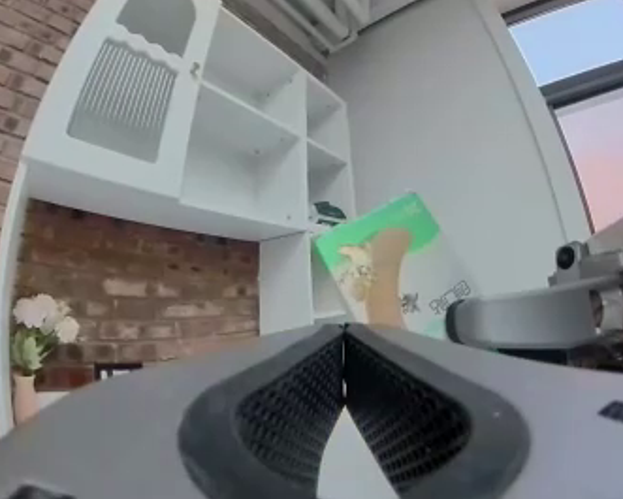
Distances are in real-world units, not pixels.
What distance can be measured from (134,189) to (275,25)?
1.55 m

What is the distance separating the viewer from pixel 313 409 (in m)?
0.09

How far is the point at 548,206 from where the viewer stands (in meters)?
0.92

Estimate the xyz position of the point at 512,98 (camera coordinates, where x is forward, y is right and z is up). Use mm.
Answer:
(995, 944, 664)

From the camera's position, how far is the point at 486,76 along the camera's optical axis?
3.506 ft

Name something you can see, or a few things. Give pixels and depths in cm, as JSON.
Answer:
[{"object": "box", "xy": [379, 257], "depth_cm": 15.8}]

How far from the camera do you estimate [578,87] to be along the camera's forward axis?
0.96m

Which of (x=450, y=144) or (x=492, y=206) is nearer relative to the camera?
(x=492, y=206)

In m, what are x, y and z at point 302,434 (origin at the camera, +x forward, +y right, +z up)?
(0.088, -0.004, -0.059)

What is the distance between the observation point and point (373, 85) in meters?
1.48

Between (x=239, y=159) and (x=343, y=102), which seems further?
(x=343, y=102)

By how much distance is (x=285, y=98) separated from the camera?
1.04 metres

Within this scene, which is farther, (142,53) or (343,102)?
(343,102)

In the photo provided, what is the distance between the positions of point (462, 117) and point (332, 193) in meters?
0.75

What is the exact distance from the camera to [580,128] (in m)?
1.02

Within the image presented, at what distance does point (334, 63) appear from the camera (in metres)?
1.70

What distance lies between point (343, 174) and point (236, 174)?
1.500 feet

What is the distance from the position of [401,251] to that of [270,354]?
98 millimetres
